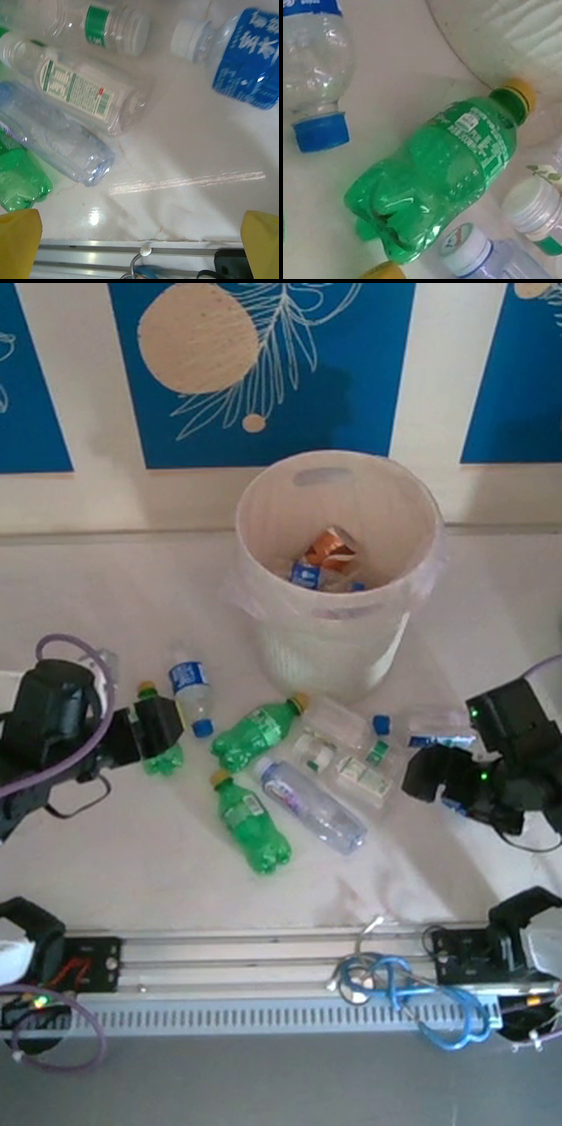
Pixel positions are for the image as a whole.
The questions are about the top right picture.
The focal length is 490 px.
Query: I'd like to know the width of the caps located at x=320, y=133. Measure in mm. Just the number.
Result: 19
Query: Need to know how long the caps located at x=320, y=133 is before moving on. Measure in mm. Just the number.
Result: 29
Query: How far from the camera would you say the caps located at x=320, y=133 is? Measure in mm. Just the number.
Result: 274
